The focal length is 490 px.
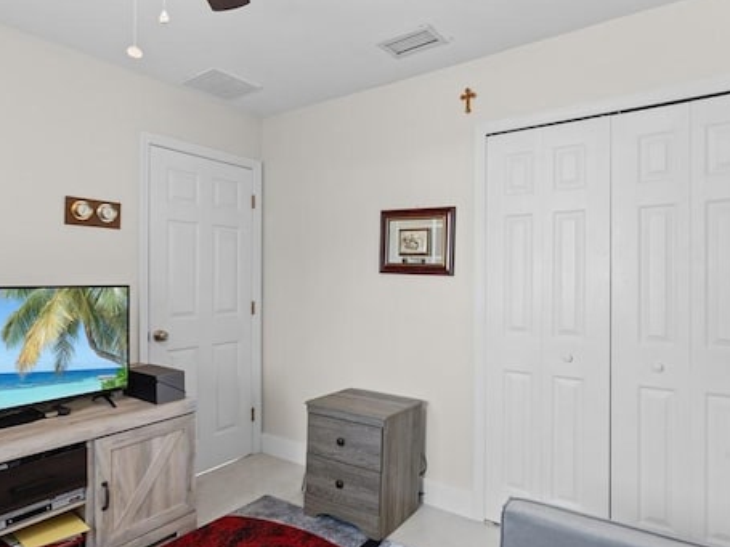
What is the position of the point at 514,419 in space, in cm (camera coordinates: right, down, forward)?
(81, 79, 266)

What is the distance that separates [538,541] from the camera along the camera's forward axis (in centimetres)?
163

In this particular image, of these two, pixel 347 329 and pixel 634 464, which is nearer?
pixel 634 464

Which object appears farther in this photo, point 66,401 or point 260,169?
point 260,169

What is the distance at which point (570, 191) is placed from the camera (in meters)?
2.50

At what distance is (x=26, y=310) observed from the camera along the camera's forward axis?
2.24 metres

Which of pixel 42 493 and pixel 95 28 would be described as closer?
pixel 42 493

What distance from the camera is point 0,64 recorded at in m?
2.50

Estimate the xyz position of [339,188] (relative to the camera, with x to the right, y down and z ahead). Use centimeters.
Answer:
(-17, -58, 342)

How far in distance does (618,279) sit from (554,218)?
0.44 metres

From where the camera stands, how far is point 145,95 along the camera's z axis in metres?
3.10

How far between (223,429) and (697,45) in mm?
3560

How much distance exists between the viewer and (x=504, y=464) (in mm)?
2686

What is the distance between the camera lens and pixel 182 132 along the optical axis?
3302 millimetres

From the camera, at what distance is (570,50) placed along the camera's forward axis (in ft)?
8.23

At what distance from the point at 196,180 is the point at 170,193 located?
8.7 inches

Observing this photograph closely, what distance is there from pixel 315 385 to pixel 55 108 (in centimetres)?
228

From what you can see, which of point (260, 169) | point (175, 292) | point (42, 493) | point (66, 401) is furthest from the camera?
point (260, 169)

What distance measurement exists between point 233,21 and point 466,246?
1672 millimetres

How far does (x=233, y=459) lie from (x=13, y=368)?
183 centimetres

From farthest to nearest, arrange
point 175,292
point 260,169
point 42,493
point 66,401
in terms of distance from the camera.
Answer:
point 260,169
point 175,292
point 66,401
point 42,493

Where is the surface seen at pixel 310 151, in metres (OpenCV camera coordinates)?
(-0.39, -0.88, 3.58)

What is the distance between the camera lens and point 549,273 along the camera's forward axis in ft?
8.37
